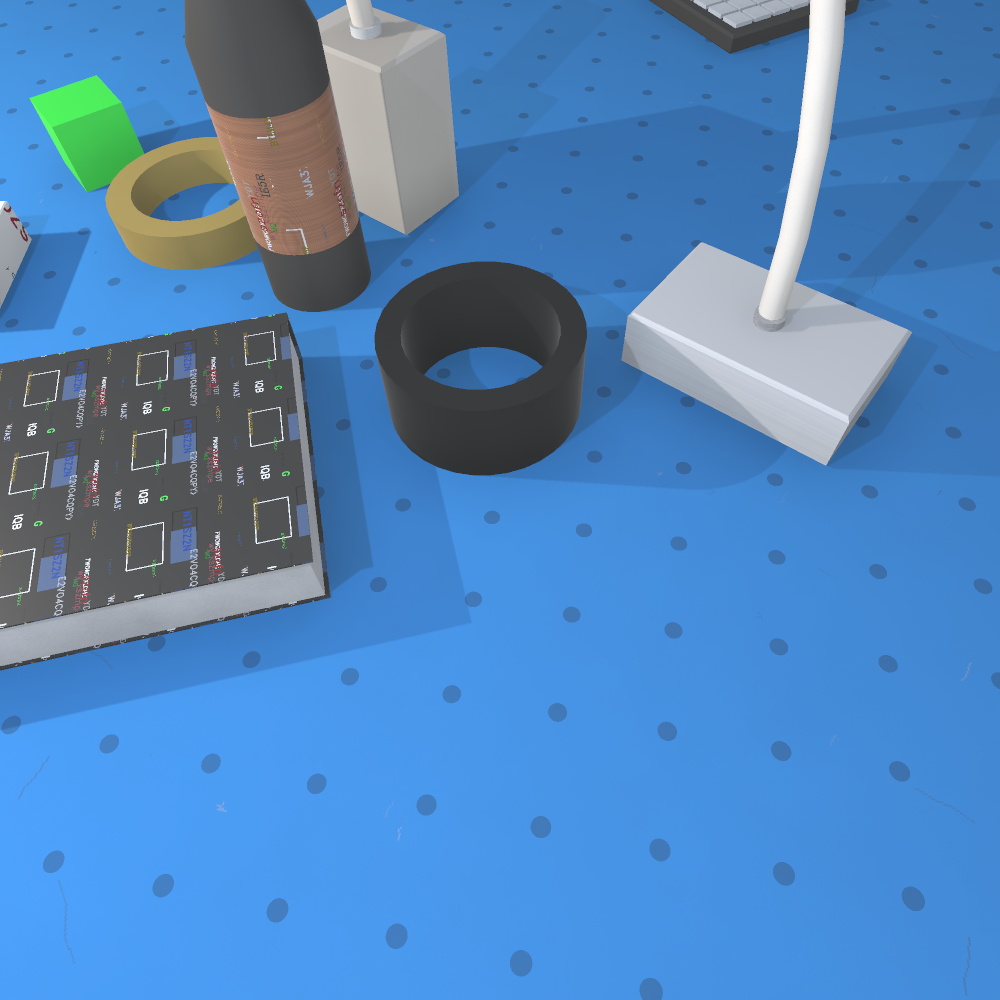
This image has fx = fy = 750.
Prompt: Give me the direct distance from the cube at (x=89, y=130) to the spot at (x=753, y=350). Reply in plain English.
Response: I'd say 44.3 centimetres.

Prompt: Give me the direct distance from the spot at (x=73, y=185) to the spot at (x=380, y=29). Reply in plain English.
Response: I'd say 25.6 centimetres.

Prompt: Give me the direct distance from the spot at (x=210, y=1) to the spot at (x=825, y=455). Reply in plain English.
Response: I'd say 33.5 centimetres.

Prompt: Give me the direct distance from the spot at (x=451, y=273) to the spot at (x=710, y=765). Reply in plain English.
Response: I'd say 25.8 centimetres.

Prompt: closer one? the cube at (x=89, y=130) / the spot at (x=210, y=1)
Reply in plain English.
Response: The spot at (x=210, y=1) is nearer.

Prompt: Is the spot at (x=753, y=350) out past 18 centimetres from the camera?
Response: Yep

